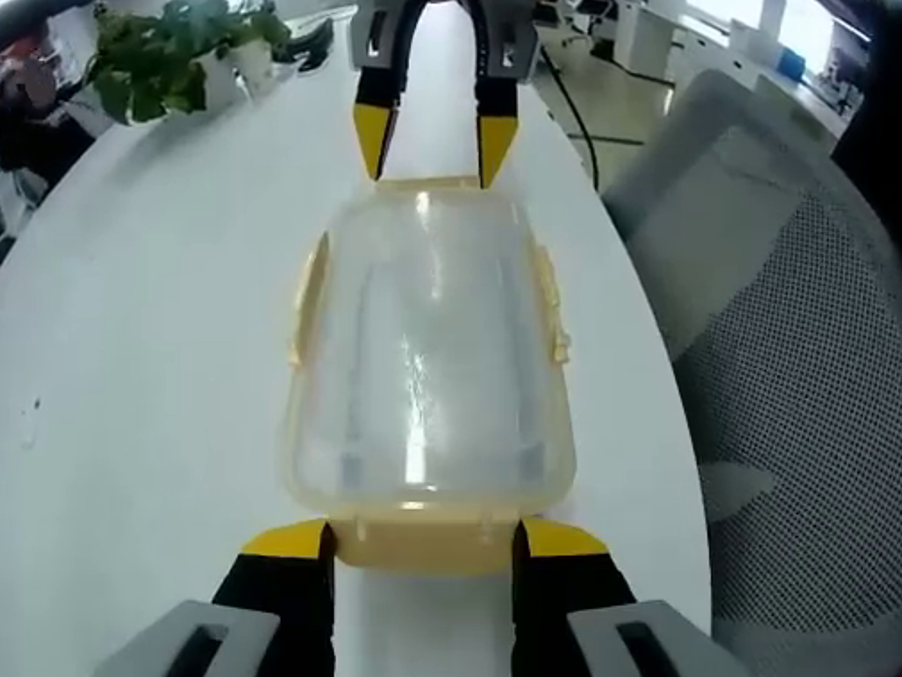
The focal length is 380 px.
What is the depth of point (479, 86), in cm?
16.5
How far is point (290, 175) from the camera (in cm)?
35.7
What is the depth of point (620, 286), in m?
0.261
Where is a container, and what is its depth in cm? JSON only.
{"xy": [429, 420], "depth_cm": 19.0}
